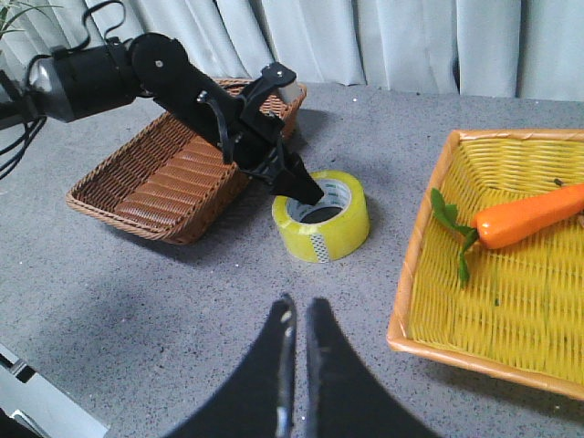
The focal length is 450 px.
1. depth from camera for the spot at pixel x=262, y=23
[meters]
The spot at pixel x=262, y=23 sits about 0.790 m away.
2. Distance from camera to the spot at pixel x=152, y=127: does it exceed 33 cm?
Yes.
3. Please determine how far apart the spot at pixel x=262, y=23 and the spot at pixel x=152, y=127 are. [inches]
Around 10.6 in.
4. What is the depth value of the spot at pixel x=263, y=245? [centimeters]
It's about 55.8 cm away.
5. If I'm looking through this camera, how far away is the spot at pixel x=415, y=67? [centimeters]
I'd say 67.4 cm.
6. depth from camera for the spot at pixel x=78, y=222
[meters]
The depth is 0.700 m.
